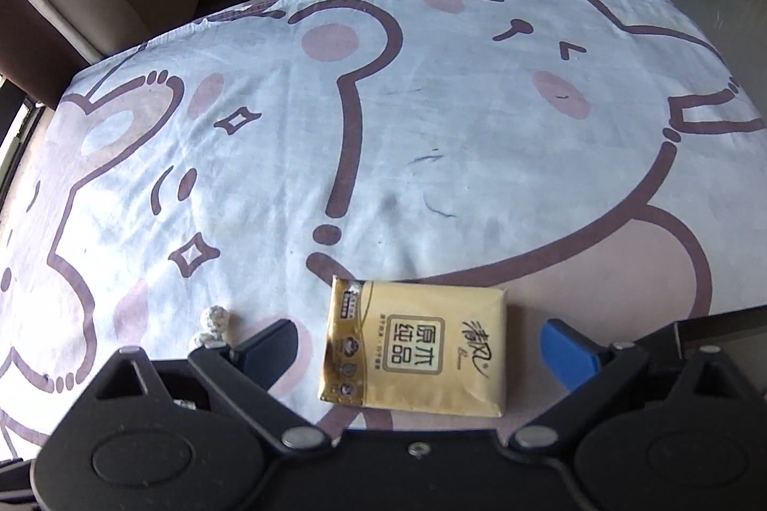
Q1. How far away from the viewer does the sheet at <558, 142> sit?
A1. 22.5 cm

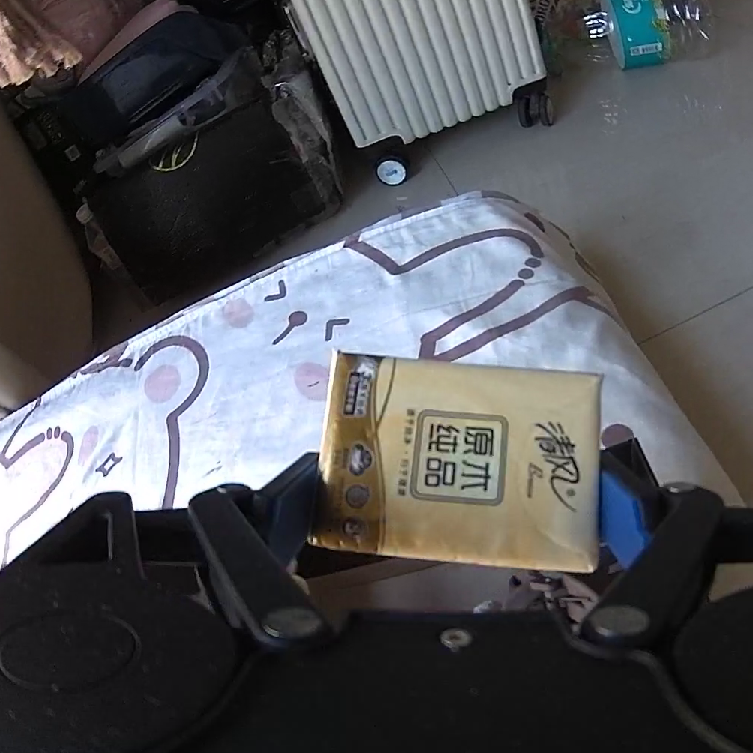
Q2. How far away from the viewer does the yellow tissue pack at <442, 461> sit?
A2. 11.9 cm

